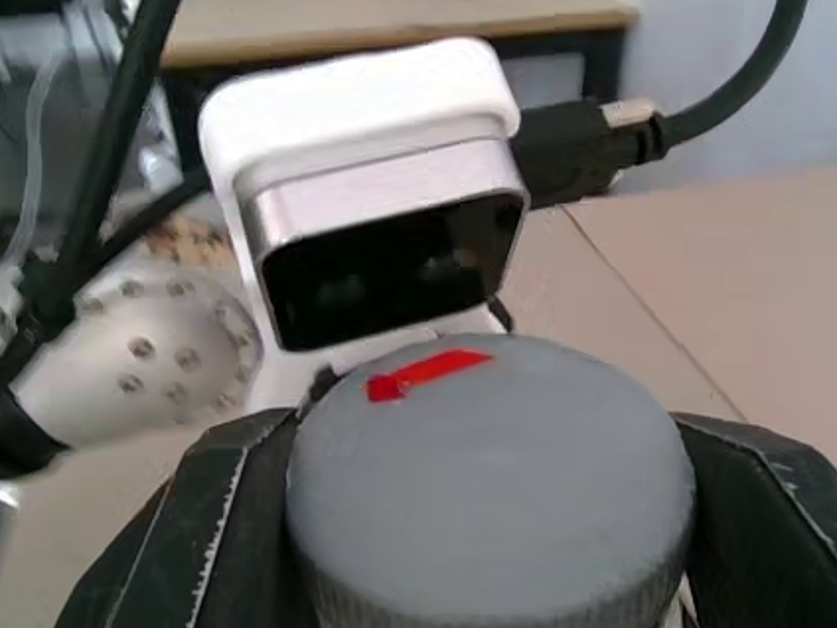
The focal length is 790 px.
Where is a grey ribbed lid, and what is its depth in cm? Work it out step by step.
Pixel: (492, 520)
Edges: (289, 509), (691, 509)
Size in pixels = 691 - 289 = 402 px
Actual size ≈ 4.3 cm
Distance from the camera = focal length * actual size / size in pixels = 790 * 4.3 / 402 = 8.5 cm
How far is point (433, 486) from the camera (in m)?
0.085
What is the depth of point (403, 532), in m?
0.081
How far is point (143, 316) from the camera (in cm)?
21.1
